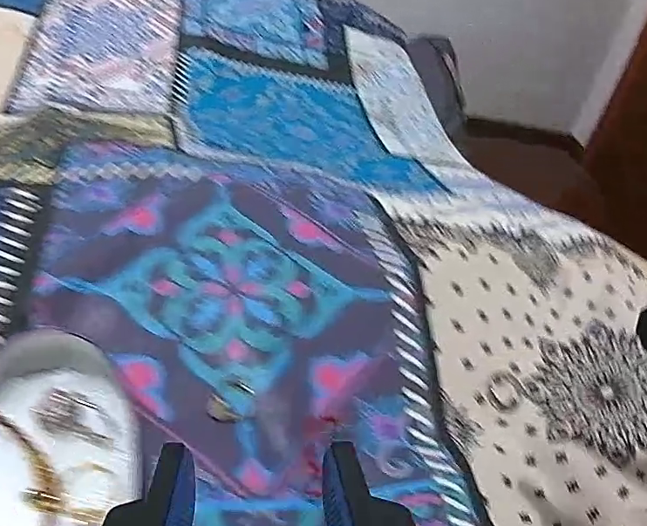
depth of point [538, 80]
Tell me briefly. The camera depth at point [538, 80] is 73.9 inches.
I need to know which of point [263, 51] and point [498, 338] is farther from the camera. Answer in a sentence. Of point [263, 51] and point [498, 338], the more remote from the camera is point [263, 51].
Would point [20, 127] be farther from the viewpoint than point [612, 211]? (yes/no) no
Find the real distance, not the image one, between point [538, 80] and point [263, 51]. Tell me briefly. The Euclidean distance from point [538, 80] to point [263, 51] measures 63.2 inches.
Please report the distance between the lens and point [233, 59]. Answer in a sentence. From where the picture was taken, point [233, 59] is about 23.6 inches away.
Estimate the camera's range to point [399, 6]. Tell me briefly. From the lens, point [399, 6] is about 59.4 inches away.
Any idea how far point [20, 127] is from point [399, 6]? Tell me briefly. As the crow flies, point [20, 127] to point [399, 6] is 55.6 inches.
